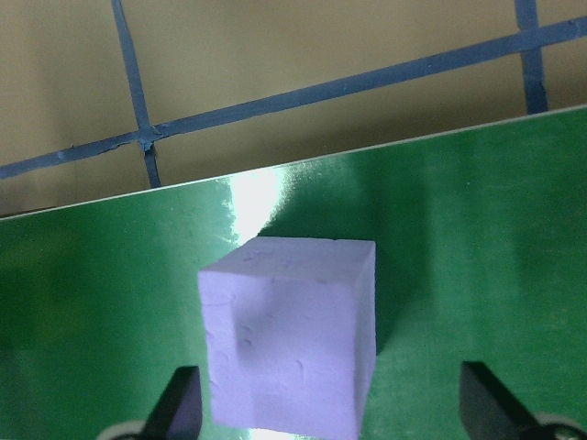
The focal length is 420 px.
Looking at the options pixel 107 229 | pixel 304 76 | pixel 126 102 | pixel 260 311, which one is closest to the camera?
pixel 260 311

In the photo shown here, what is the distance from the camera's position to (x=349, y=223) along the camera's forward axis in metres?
0.196

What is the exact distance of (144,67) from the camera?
291 mm

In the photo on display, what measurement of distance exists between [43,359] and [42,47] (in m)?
0.223

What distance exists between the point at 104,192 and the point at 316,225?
0.195m

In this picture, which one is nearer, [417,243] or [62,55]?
[417,243]

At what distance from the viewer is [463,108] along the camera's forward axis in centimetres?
23.8

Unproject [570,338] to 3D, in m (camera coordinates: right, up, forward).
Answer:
(0.114, -0.050, 0.176)

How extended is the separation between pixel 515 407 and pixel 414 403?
9.2cm

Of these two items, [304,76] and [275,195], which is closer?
[275,195]

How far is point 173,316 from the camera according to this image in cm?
23.2

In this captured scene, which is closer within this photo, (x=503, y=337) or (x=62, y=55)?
(x=503, y=337)

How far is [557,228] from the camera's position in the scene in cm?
17.2

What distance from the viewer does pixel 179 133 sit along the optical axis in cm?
29.1

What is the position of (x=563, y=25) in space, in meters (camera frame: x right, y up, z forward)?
(0.137, 0.100, 0.217)

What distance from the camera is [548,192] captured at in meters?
0.171

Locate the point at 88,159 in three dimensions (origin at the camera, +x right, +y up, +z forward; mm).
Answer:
(-156, 45, 317)

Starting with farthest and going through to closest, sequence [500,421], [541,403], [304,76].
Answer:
[304,76] > [541,403] > [500,421]

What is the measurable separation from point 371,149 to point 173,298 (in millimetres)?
131

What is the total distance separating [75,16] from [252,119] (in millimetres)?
154

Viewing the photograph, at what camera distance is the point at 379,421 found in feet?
0.673

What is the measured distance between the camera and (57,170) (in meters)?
0.327

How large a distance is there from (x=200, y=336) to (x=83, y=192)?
0.552 ft
